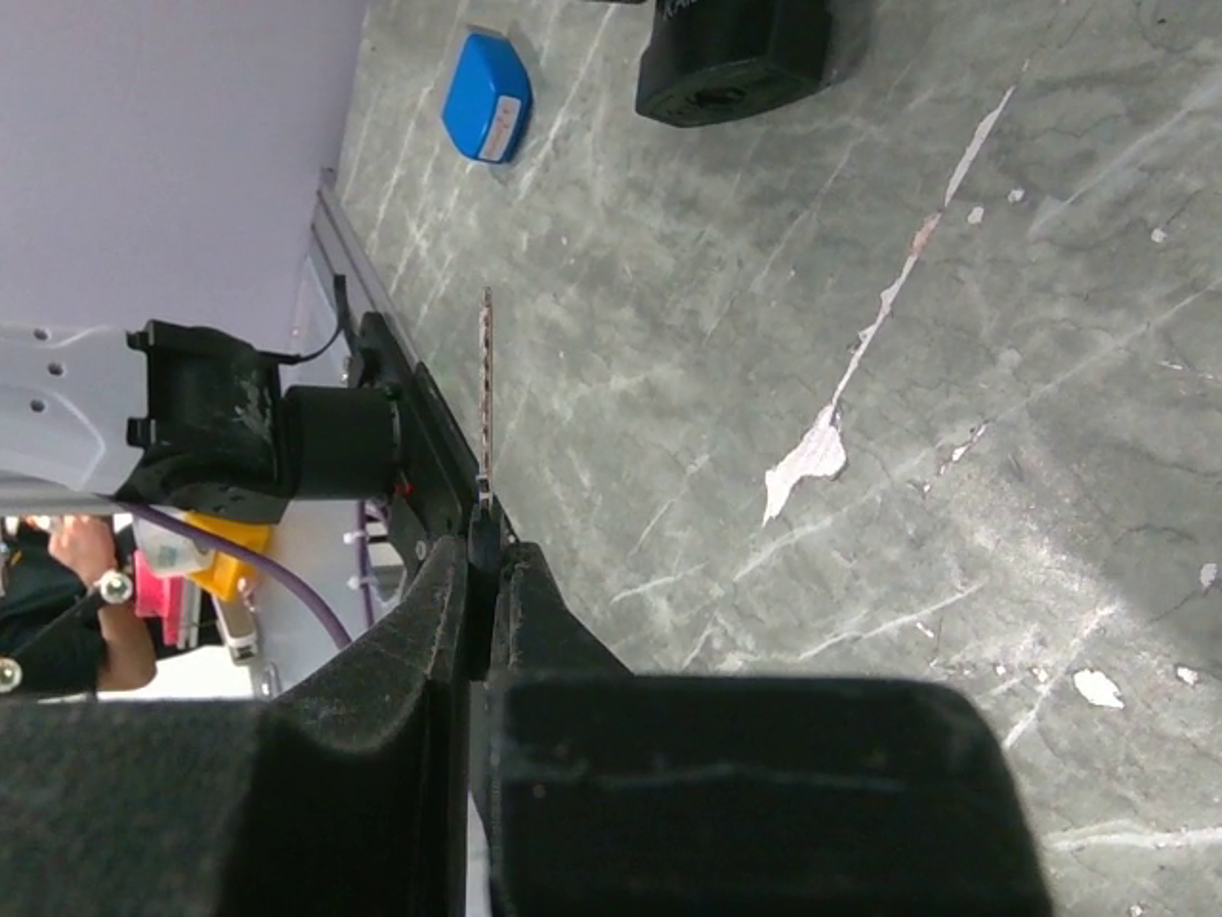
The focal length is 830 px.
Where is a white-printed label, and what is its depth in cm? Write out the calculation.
Position in the image: (501, 132)
Opposite edges: (491, 158), (513, 97)
Size in the image = sqrt((513 - 491)^2 + (158 - 97)^2) = 65 px
Real size ≈ 2.7 cm
Distance = focal length * real size / size in the image = 830 * 2.7 / 65 = 34.5 cm
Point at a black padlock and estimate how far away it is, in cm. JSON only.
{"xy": [732, 62], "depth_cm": 20.1}
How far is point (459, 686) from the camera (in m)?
0.08
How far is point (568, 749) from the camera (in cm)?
3.2
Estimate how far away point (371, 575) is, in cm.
51.7
